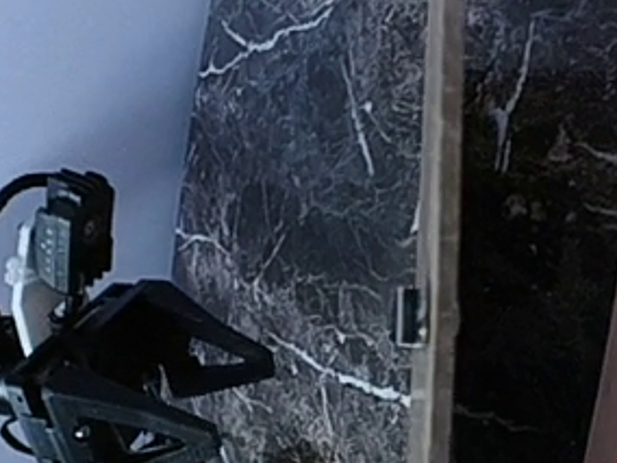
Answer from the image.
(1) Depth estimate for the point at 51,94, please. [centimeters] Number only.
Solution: 72.2
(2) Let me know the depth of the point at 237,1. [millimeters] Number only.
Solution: 651
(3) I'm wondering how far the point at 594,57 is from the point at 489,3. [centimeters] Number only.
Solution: 7.7
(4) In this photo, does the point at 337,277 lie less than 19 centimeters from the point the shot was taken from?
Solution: nope
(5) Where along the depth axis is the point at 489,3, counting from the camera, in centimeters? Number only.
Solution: 33.7
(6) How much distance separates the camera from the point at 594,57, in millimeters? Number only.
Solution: 278
